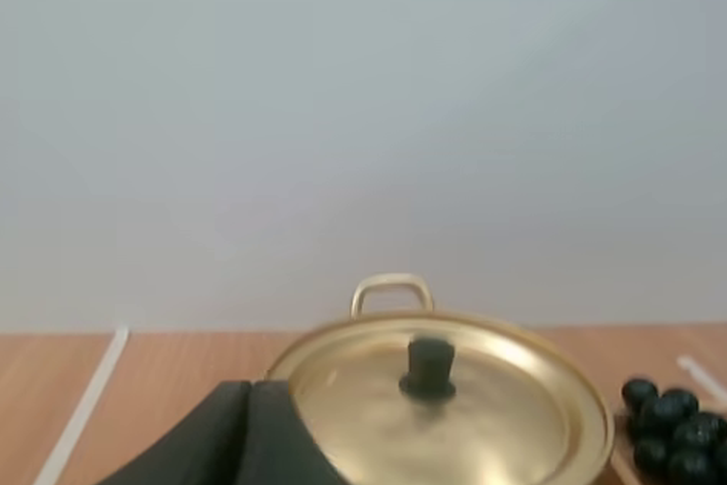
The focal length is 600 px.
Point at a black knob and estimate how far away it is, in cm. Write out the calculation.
Position in the image: (430, 355)
Opposite edges: (427, 338), (427, 398)
Span in the image = 398 - 338 = 60 px
Real span: about 2.9 cm
Depth = focal length * real span / span in the image = 600 * 2.9 / 60 = 29.0 cm
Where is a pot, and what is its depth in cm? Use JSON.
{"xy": [457, 421], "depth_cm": 27.5}
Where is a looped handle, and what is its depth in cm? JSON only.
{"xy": [376, 283], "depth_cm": 38.6}
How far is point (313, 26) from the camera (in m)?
0.414
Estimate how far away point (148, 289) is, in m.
0.496
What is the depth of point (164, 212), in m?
0.468
